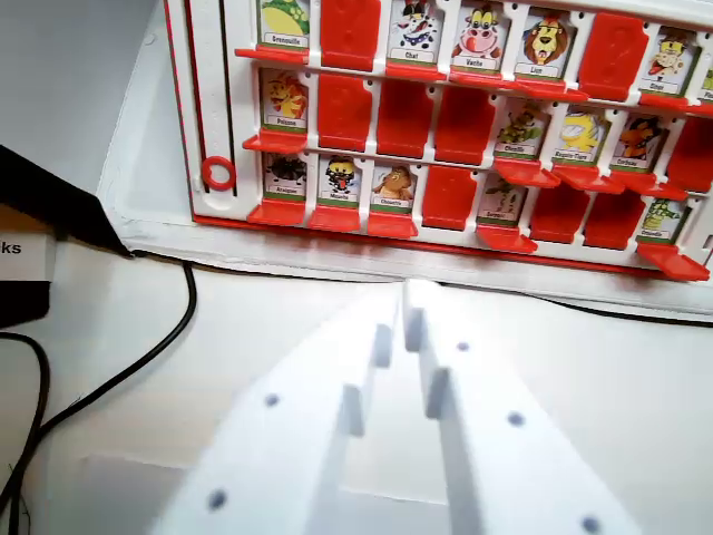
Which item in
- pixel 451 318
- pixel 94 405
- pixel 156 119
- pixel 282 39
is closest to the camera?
pixel 451 318

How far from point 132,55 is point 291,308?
21.9 centimetres

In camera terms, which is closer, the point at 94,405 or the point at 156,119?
the point at 94,405

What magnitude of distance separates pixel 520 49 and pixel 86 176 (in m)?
0.258

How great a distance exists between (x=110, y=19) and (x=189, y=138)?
12.3 centimetres

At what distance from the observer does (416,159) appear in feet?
0.701

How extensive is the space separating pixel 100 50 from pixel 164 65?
0.145 ft

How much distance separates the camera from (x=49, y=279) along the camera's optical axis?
9.37 inches

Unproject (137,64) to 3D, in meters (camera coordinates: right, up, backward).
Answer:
(-0.161, 0.139, -0.283)

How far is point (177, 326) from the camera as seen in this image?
23.2 cm

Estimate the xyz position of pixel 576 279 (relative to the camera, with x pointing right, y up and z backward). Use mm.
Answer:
(137, -16, -242)

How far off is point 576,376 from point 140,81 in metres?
0.352

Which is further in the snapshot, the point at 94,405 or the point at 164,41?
the point at 164,41

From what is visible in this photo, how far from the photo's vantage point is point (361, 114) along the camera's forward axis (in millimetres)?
203

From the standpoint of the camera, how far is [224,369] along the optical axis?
228 millimetres

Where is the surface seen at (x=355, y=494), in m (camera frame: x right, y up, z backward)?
(-0.001, -0.132, -0.212)

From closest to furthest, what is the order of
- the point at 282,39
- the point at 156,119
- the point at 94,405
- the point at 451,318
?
1. the point at 451,318
2. the point at 282,39
3. the point at 94,405
4. the point at 156,119

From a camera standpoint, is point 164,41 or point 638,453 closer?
point 638,453

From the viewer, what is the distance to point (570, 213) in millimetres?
223

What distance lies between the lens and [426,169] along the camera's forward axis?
217mm

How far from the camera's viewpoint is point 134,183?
252 millimetres

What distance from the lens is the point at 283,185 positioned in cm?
23.1

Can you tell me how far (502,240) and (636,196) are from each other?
7.8cm
